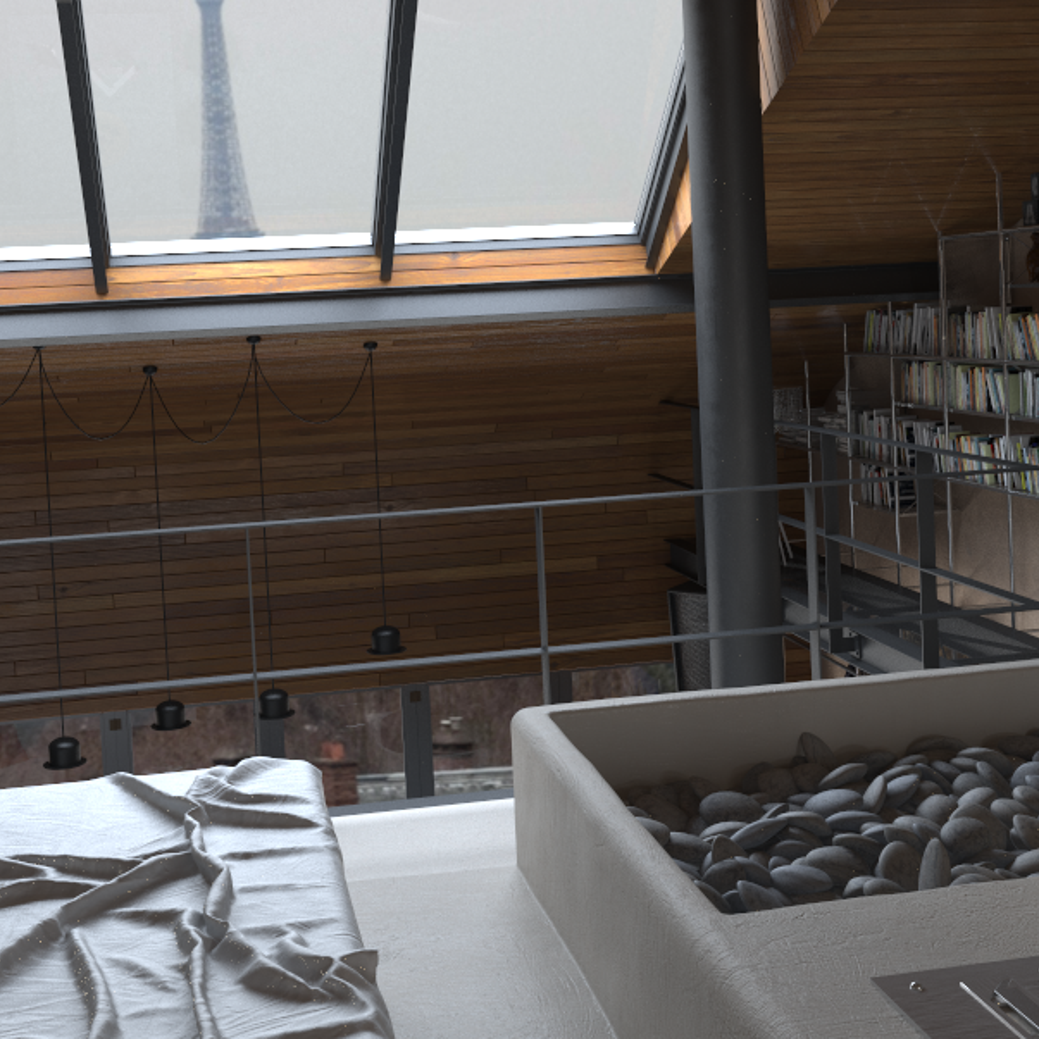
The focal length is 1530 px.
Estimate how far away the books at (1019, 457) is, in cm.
687.2
